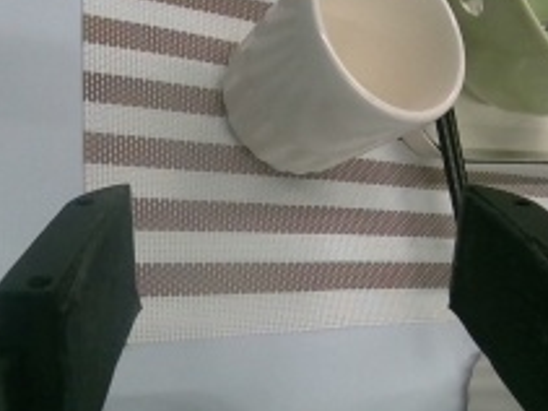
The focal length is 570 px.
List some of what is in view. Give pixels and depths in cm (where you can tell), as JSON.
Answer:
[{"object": "striped placemat", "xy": [209, 201], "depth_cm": 20.8}, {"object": "ribbed white ceramic cup", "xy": [346, 55]}]

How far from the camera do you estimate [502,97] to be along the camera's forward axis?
26.6cm

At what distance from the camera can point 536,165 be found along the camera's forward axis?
314 mm

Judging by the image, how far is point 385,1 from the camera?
203mm

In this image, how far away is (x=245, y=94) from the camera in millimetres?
201

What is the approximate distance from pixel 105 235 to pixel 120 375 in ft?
0.357

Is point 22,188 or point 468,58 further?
point 468,58

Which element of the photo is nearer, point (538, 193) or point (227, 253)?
point (227, 253)

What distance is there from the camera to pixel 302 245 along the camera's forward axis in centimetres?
22.4

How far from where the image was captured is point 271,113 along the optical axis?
0.632ft

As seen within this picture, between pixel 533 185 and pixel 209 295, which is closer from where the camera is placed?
pixel 209 295

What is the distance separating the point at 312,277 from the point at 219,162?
5.8 cm

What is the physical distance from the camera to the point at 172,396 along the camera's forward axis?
0.606ft

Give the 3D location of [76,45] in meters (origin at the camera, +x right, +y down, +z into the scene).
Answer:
(-0.070, -0.057, 0.195)

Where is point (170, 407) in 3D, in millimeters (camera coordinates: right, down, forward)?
(-34, 66, 184)

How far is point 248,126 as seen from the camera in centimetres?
20.6

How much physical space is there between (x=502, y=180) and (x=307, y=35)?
173 millimetres

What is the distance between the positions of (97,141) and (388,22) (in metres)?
0.114
